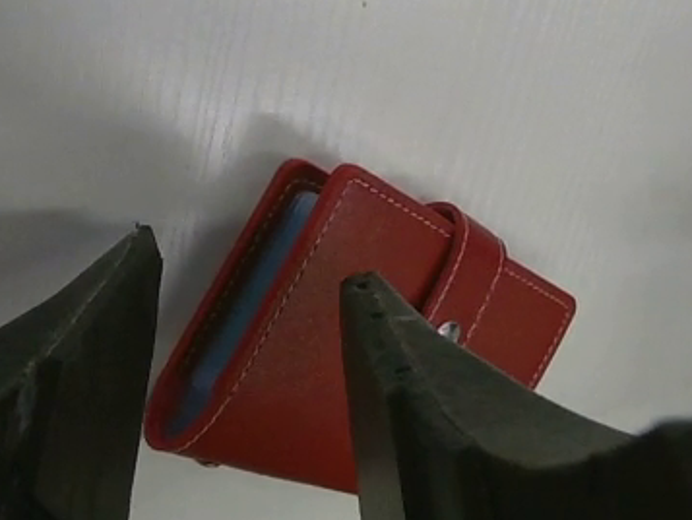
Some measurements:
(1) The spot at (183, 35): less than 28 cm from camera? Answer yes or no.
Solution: Yes
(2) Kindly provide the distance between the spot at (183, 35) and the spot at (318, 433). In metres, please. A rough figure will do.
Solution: Roughly 0.10 m.
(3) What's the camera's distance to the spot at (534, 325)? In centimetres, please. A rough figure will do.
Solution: Estimated at 22 cm.
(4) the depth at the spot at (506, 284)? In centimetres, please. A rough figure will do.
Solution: Depth: 20 cm.
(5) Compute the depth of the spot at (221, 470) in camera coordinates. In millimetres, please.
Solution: 200 mm from the camera.
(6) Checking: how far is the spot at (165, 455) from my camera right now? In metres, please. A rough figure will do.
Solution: The depth is 0.19 m.
